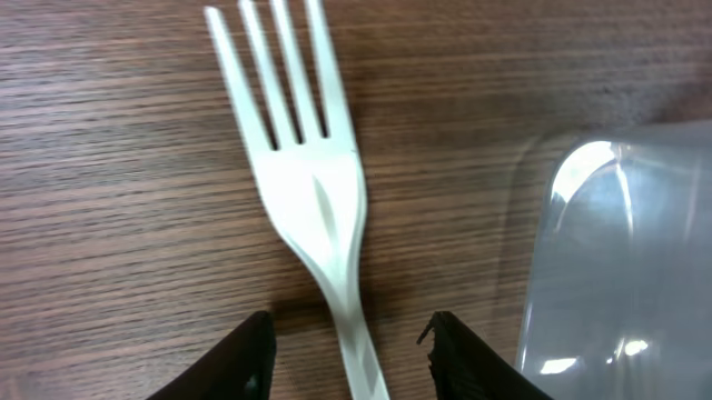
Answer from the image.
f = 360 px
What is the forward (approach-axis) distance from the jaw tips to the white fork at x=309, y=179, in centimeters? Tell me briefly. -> 1.9 cm in the pointing direction.
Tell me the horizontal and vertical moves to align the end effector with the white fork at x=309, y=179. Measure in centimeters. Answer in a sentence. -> I'd say 1.2 cm left and 3.5 cm up.
